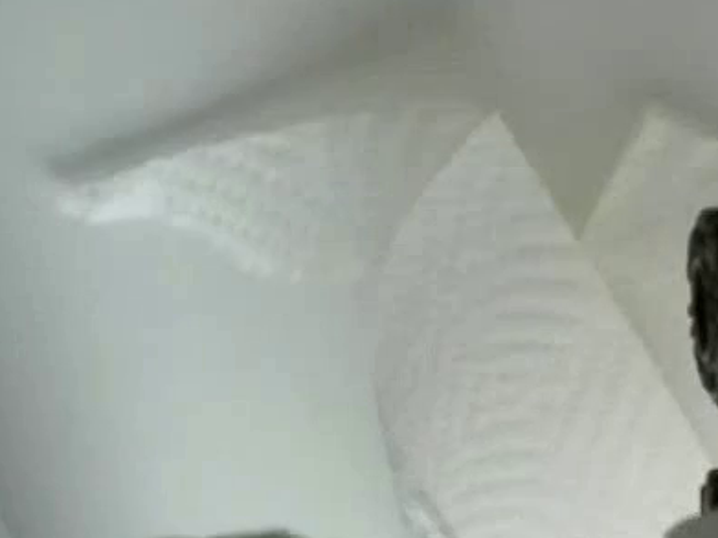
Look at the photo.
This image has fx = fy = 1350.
Operator: What distance separates the spot at column 674, row 138 from the camera in centimetres?
Robot: 24.1cm
Operator: camera to the spot at column 606, row 208 distance pls
Report lengths in centimetres.
Robot: 25.0cm
Operator: How long would a straight line from the spot at column 248, row 129 to the spot at column 527, row 364 be in centimetres?
Robot: 6.8cm
Operator: What is the direct line distance between the spot at column 674, row 138 and the spot at column 87, row 349 in centimetres?
Robot: 12.0cm
